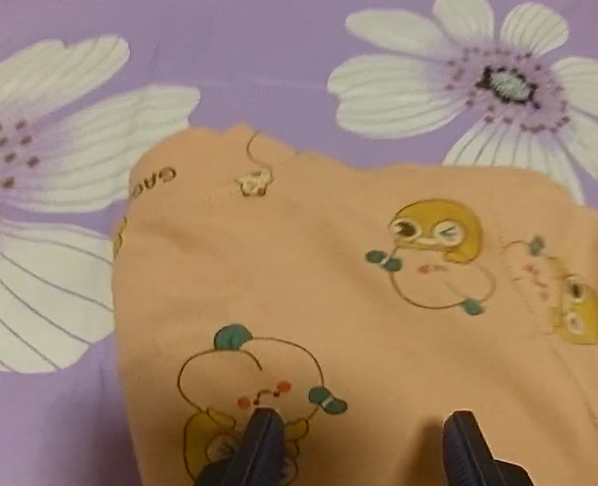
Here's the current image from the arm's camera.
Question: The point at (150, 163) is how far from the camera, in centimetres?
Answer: Roughly 15.8 cm

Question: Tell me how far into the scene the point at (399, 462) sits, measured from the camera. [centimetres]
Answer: Roughly 11.3 cm

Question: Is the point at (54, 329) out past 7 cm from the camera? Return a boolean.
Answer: True

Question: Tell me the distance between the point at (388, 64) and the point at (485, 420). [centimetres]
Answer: Roughly 22.7 cm

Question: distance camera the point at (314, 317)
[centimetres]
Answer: Roughly 13.4 cm

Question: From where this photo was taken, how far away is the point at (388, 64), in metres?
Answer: Roughly 0.280 m

